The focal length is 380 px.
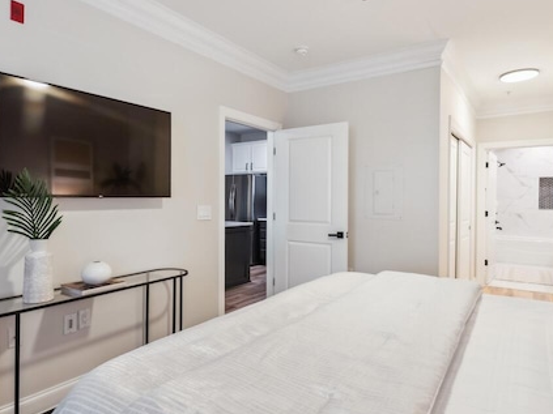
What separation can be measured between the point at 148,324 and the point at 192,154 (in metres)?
1.32

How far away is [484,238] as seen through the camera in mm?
5437

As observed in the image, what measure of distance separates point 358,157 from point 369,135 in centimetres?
24

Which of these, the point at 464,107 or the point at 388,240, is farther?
the point at 464,107

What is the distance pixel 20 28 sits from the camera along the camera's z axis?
6.38ft

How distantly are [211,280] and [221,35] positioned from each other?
2.07 meters

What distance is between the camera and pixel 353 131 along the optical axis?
149 inches

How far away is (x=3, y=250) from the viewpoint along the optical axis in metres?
1.90

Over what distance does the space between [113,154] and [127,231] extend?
1.73ft

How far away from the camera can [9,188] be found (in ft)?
6.06

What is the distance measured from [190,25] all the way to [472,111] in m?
3.88

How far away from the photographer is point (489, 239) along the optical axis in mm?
5587

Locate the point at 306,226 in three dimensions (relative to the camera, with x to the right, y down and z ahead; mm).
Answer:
(303, 194, 3832)

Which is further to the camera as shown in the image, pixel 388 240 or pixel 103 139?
pixel 388 240

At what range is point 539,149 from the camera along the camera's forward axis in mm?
6851

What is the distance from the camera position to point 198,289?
311 cm

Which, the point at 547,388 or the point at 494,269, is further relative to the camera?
the point at 494,269

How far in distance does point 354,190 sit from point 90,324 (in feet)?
8.48

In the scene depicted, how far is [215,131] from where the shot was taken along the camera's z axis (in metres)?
3.23

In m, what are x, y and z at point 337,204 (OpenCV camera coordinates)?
(0.59, -0.03, 3.66)

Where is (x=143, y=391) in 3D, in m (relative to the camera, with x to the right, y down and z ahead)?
(-0.38, 0.53, 1.08)

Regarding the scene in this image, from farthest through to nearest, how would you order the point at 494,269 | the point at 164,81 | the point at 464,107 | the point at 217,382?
1. the point at 494,269
2. the point at 464,107
3. the point at 164,81
4. the point at 217,382

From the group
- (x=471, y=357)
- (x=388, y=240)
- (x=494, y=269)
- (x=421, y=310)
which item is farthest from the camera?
(x=494, y=269)
